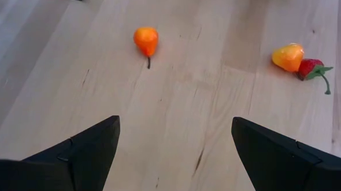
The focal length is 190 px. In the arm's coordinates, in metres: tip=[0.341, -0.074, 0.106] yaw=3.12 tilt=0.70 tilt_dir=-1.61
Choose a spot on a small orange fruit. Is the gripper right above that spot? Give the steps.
Small orange fruit: at (145, 39)
Spot straight below the gripper: (166, 142)
Gap right in the picture ~ -0.024 m
Gap up in the picture ~ 0.119 m
Picture right, in the arm's axes = (cos(yaw), sin(yaw)) = (cos(3.12), sin(3.12)) = (-1.000, 0.022)
Picture up, in the arm's axes = (-sin(yaw), cos(yaw)) = (-0.022, -1.000)
Move = gap right * picture right + gap up * picture up = -0.024 * (-1.000, 0.022) + 0.119 * (-0.022, -1.000) = (0.021, -0.120) m
Target = tip + move = (0.341, -0.074) + (0.021, -0.120) = (0.362, -0.194) m
Distance to move = sqrt(0.021**2 + (-0.120)**2) = 0.122 m
Lined up (within 0.02 m)? 0.122 >= 0.02, so no
